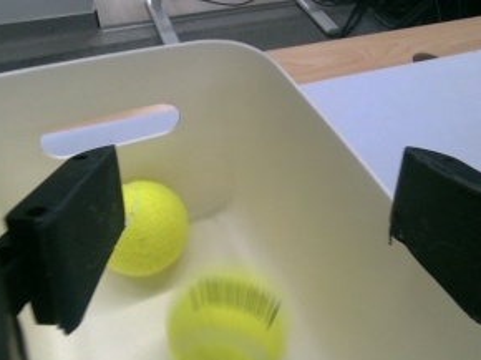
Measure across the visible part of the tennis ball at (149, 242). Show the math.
True size ≈ 6.2 cm
Endpoints: (143, 275), (160, 185)
Apparent size = √((160 − 143)² + (275 − 185)²) = 92 px
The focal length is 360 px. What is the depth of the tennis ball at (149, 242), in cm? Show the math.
Distance = focal length × true size / apparent size = 360 × 6.2 / 92 = 24.3 cm
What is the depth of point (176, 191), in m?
0.28
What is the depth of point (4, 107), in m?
0.18
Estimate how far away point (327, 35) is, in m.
1.75
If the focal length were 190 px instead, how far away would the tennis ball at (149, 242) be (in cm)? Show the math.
Distance = focal length × true size / apparent size = 190 × 6.2 / 92 = 12.8 cm
